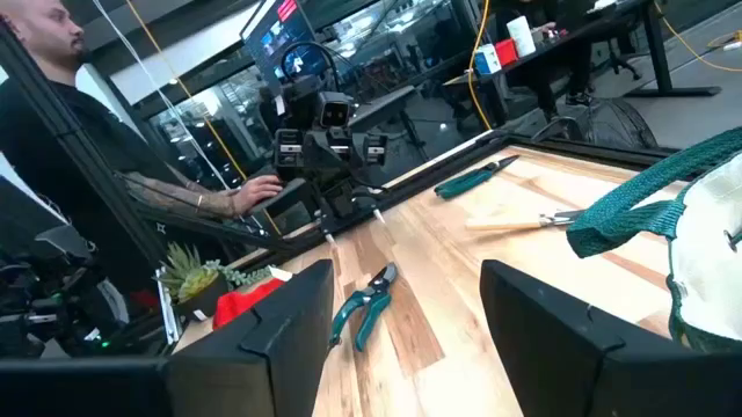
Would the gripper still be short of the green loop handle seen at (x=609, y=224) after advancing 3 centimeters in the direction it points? Yes.
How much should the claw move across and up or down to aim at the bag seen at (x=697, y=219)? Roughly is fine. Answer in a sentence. It needs 11 centimeters to the right and 0 centimeters up.
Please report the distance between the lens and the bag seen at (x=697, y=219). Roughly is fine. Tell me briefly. Roughly 14 centimeters.
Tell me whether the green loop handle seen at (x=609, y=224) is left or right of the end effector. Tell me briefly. Should be right.
